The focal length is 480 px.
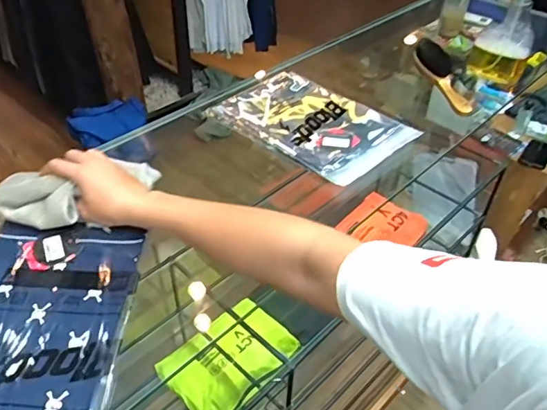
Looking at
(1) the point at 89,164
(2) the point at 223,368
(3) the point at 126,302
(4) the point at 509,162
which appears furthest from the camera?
(4) the point at 509,162

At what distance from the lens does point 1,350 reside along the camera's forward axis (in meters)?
0.486

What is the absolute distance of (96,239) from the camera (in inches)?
23.86

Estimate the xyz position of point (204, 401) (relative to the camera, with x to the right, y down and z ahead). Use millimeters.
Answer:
(-152, 435, 1053)

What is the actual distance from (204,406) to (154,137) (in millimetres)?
1998

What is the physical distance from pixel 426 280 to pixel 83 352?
13.56 inches

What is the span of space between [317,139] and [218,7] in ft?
7.307

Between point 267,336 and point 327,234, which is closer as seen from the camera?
point 327,234

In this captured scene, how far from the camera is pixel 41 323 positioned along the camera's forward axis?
511mm

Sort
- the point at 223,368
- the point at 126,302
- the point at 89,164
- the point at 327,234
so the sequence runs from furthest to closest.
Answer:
the point at 223,368 > the point at 89,164 > the point at 126,302 > the point at 327,234

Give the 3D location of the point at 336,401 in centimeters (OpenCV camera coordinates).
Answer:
(16.9, 52.9, 129.8)

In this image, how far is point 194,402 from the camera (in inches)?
41.82

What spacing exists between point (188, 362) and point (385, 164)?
87.7cm

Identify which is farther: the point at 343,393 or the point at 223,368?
the point at 343,393

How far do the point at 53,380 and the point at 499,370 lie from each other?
0.397 metres

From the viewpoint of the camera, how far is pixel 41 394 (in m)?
0.451

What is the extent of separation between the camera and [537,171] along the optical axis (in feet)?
4.771

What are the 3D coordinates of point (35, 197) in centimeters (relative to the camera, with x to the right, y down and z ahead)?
(-30.2, -0.9, 60.1)

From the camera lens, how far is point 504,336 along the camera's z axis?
0.283 m

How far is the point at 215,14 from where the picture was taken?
275.0cm

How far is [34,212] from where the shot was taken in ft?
1.985

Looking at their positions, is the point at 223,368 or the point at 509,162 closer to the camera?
the point at 223,368

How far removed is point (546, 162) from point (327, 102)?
90.2cm
